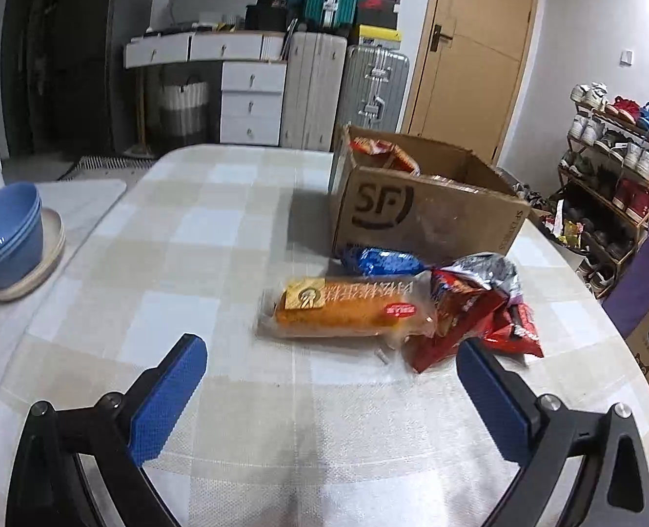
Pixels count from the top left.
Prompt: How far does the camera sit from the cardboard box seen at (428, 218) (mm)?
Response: It's roughly 313 mm from the lens.

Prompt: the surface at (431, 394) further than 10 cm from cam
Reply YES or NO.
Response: YES

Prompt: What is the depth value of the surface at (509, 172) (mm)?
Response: 2407 mm or so.

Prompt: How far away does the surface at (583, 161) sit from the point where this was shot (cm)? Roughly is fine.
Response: Estimated at 132 cm.

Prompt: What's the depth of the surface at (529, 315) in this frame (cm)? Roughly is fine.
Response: Approximately 25 cm.

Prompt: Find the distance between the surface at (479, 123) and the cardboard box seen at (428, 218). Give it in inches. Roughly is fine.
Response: About 103 in apart.

